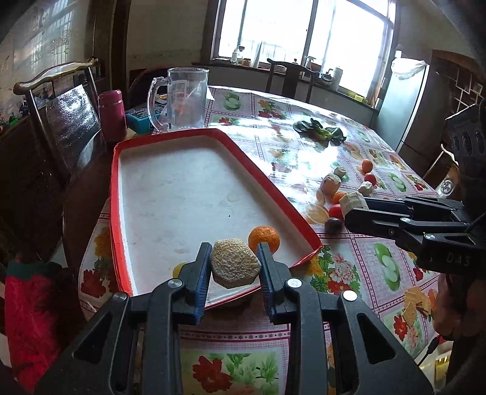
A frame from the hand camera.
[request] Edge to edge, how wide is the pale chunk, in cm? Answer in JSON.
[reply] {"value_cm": 2.6}
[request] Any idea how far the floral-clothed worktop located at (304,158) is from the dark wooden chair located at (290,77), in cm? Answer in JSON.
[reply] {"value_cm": 133.2}
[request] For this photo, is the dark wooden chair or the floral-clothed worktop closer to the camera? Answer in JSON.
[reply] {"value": "floral-clothed worktop"}
